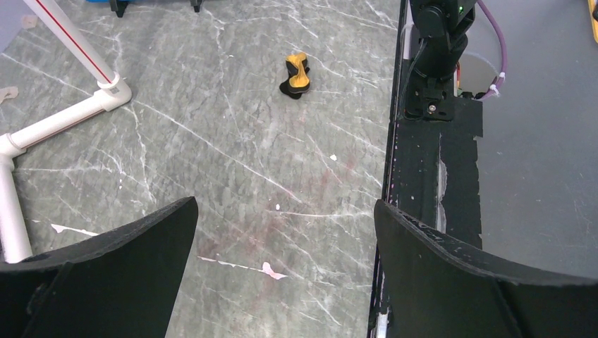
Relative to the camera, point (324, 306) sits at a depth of 354 millimeters.
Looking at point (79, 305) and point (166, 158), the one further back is point (166, 158).
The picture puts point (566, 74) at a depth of 482 millimeters.
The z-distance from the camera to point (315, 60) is 519 millimeters.
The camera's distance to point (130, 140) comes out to 464 millimeters.
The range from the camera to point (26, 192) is 432 millimeters.
